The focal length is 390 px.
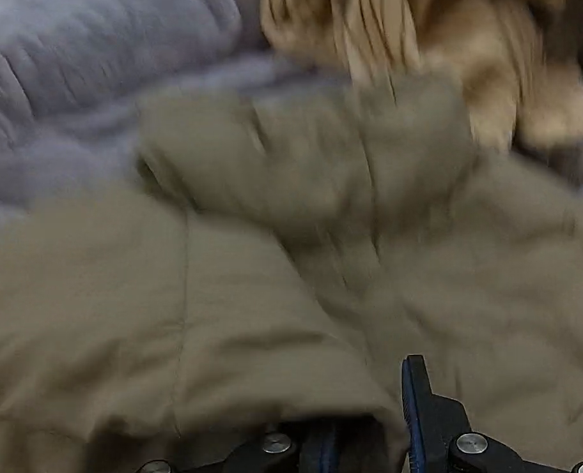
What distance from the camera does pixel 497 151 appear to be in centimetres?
25.7

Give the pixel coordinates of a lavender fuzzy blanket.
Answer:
(54, 54)

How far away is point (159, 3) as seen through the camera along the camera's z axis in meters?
0.385

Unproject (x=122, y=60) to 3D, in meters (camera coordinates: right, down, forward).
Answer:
(-0.191, -0.188, 0.370)

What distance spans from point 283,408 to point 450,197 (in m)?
0.194

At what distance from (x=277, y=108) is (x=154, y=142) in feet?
0.283

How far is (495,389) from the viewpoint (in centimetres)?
15.8

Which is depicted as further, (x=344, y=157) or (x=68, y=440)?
(x=344, y=157)

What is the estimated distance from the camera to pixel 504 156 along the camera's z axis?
25.6cm

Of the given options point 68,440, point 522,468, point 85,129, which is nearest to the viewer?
point 522,468

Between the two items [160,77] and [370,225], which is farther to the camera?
[160,77]

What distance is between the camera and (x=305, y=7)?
432mm

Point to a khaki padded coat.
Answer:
[501, 290]

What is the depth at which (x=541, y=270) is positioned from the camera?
203 millimetres

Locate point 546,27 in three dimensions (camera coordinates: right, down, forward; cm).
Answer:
(26.7, -24.4, 32.7)

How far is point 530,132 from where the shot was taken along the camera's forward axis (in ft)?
1.057

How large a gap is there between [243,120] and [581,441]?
0.258 m

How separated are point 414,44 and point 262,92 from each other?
164 mm

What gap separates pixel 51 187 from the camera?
0.246 meters
